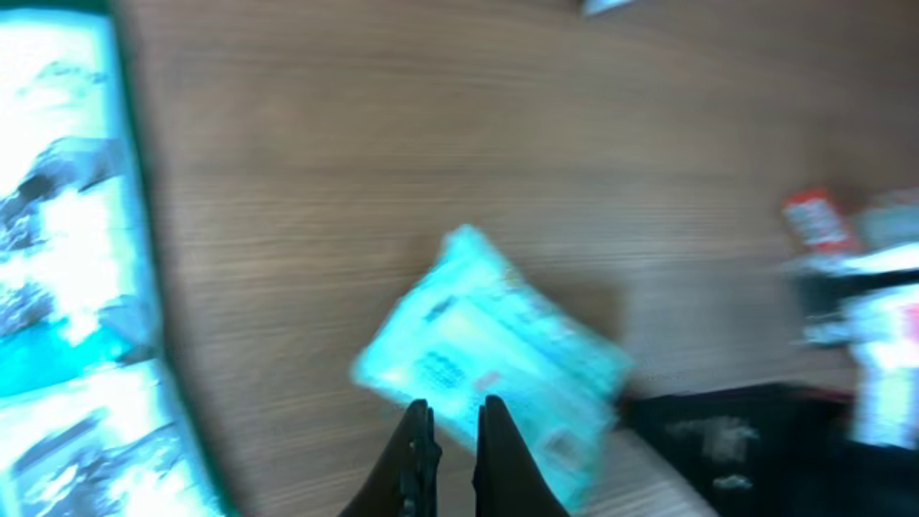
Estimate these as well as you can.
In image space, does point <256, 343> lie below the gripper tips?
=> No
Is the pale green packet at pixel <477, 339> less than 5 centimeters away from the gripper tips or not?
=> No
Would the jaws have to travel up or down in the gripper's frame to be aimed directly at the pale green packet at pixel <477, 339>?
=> Down
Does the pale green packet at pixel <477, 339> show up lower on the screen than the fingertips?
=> No
